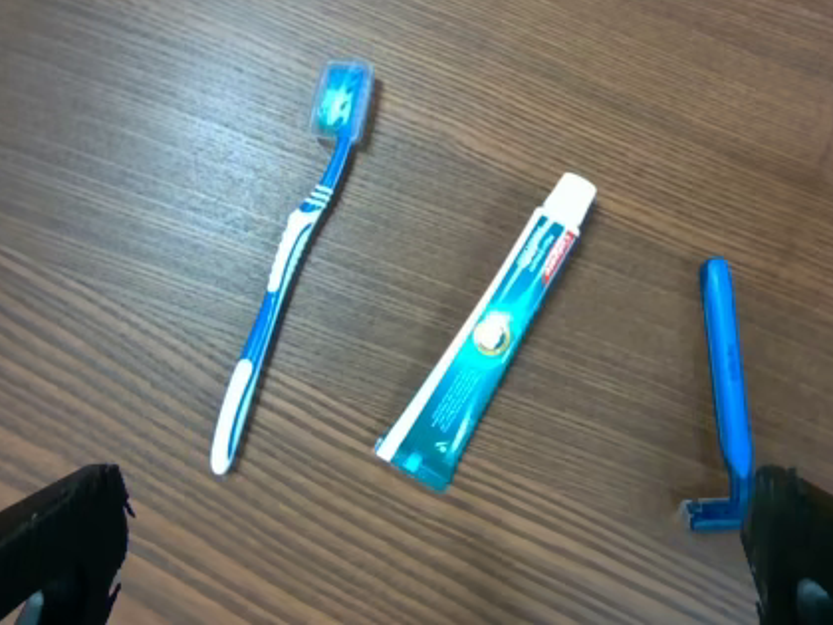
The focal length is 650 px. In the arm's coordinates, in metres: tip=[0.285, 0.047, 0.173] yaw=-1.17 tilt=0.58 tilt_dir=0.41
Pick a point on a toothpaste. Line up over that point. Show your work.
Toothpaste: at (423, 443)
Going straight down, the gripper lands at: (438, 403)
Error right in the image ≈ -0.006 m
Error up in the image ≈ -0.017 m
Image right, in the arm's axes = (cos(yaw), sin(yaw)) = (cos(-1.17), sin(-1.17)) = (0.390, -0.921)
Image up, in the arm's axes = (-sin(yaw), cos(yaw)) = (0.921, 0.390)
Move = error right × image right + error up × image up = -0.006 × (0.390, -0.921) + (-0.017) × (0.921, 0.390) = (-0.018, -0.001) m
New position = tip + move = (0.285, 0.047) + (-0.018, -0.001) = (0.267, 0.046) m
Distance to move = √((-0.018)² + (-0.001)²) = 0.018 m
Lined up to begin with (within 0.02 m)? 0.018 < 0.02, so yes
